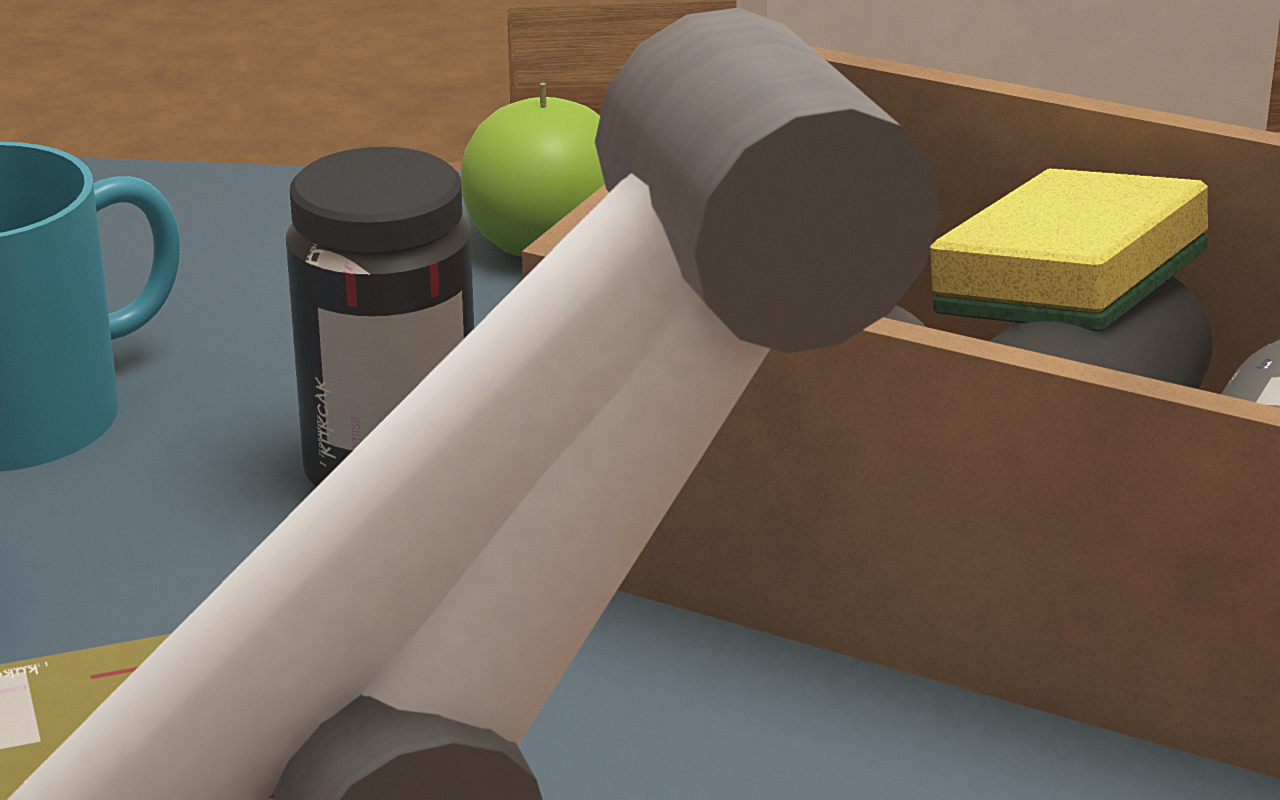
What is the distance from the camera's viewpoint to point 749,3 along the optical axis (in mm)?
2412

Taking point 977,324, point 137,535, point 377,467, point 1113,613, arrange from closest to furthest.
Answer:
point 377,467, point 1113,613, point 137,535, point 977,324

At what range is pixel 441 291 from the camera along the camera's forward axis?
0.904 metres

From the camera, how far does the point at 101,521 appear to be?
0.937 m

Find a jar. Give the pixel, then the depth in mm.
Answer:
(372, 289), 893 mm

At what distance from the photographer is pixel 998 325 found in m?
1.007

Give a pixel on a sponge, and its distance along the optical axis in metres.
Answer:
[1070,248], 0.855 metres

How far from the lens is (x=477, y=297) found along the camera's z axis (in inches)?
42.72

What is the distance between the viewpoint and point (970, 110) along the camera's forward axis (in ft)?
3.187

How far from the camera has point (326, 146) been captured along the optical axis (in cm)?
322.8

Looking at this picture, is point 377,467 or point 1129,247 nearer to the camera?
point 377,467

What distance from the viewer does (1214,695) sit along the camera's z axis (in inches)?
31.72

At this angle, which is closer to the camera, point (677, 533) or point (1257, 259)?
point (677, 533)

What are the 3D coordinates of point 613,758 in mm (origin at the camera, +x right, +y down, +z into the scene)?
(-8, 110, 818)

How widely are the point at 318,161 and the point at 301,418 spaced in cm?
9.2

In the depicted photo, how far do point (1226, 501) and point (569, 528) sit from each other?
0.919 feet

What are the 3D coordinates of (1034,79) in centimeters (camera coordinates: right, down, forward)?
(34.6, -28.1, 233.8)

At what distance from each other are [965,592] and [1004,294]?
0.101 m

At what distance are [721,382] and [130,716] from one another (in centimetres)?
15.0
